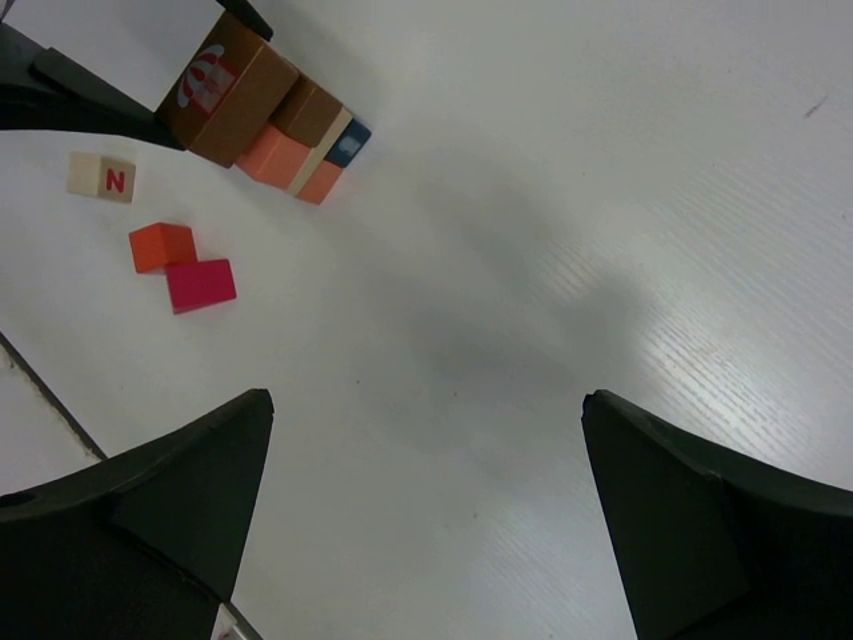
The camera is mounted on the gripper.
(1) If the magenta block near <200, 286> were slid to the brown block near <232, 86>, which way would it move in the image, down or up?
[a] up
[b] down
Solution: [a]
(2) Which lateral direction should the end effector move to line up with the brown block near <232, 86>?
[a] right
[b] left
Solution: [b]
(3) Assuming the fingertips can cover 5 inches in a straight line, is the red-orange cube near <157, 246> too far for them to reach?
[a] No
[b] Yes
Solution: [b]
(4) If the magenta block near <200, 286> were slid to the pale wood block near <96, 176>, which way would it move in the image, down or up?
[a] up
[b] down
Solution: [a]
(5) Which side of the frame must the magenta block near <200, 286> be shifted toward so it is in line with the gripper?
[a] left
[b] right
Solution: [b]
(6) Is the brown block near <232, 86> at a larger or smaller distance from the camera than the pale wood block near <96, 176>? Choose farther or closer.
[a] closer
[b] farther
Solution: [a]
